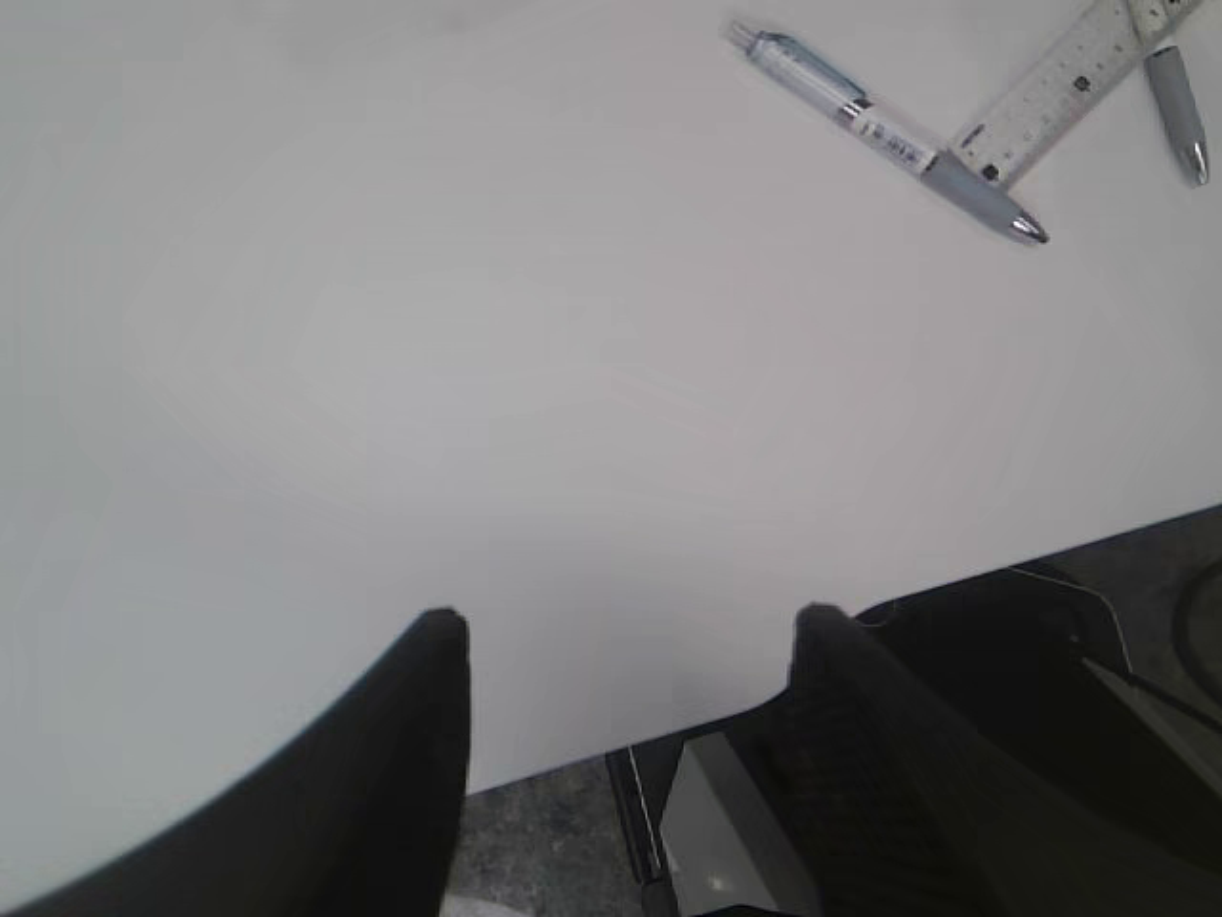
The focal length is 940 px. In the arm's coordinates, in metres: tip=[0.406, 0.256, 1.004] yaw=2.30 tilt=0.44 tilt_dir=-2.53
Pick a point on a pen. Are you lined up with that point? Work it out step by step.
Pen: pixel (879, 130)
Spot straight below the gripper: (587, 553)
Offset right in the image ≈ 0.112 m
Offset up in the image ≈ 0.163 m
Image right, in the arm's axes = (cos(yaw), sin(yaw)) = (cos(2.30), sin(2.30)) = (-0.666, 0.746)
Image up, in the arm's axes = (-sin(yaw), cos(yaw)) = (-0.746, -0.666)
Move = offset right × image right + offset up × image up = 0.112 × (-0.666, 0.746) + 0.163 × (-0.746, -0.666) = (-0.196, -0.025) m
Goal = tip + move = (0.406, 0.256) + (-0.196, -0.025) = (0.210, 0.231) m
Distance to move = √((-0.196)² + (-0.025)²) = 0.198 m
Lined up (within 0.02 m)? 0.198 ≥ 0.02, so no
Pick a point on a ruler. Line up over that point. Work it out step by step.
Ruler: pixel (1070, 79)
Spot straight below the gripper: (587, 553)
Offset right in the image ≈ 0.191 m
Offset up in the image ≈ 0.188 m
Image right, in the arm's axes = (cos(yaw), sin(yaw)) = (cos(2.30), sin(2.30)) = (-0.666, 0.746)
Image up, in the arm's axes = (-sin(yaw), cos(yaw)) = (-0.746, -0.666)
Move = offset right × image right + offset up × image up = 0.191 × (-0.666, 0.746) + 0.188 × (-0.746, -0.666) = (-0.267, 0.017) m
Goal = tip + move = (0.406, 0.256) + (-0.267, 0.017) = (0.139, 0.273) m
Distance to move = √((-0.267)² + 0.017²) = 0.268 m
Lined up to begin with (within 0.02 m)? 0.268 ≥ 0.02, so no
